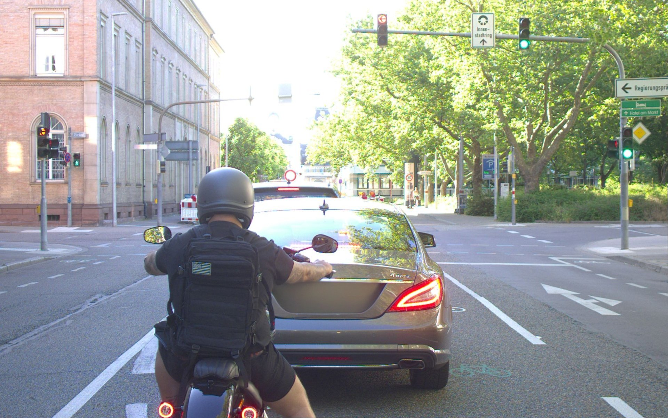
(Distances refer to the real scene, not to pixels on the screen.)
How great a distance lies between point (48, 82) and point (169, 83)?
16224mm

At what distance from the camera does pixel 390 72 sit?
7579 centimetres

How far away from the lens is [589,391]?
9.09 m

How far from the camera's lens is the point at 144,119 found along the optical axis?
57.5 meters

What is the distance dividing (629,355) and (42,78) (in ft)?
132

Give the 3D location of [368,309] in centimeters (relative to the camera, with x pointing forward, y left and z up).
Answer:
(797, -25, -69)

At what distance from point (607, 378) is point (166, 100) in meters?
55.1

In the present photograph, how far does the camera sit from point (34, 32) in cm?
4834

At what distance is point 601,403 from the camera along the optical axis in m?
8.58

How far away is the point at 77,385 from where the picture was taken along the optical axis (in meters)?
9.45

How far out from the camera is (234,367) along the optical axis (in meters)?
4.96

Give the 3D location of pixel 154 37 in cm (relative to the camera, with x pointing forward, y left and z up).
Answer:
(6051, 901, 841)

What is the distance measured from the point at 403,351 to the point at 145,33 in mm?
51942

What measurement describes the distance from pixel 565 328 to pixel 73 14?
38.6 meters

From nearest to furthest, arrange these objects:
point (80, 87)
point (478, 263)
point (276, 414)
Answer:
point (276, 414) < point (478, 263) < point (80, 87)

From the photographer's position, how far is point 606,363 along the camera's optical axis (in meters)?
10.6

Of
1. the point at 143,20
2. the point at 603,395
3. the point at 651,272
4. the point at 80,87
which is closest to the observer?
the point at 603,395

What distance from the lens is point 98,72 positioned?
48.2 meters

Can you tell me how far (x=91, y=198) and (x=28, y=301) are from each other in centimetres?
3215

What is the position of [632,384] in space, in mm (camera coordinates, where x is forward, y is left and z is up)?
(9538, -2406, -1425)

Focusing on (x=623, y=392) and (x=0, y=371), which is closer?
(x=623, y=392)

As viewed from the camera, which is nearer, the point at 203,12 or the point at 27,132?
the point at 27,132

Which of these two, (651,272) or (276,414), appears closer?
(276,414)
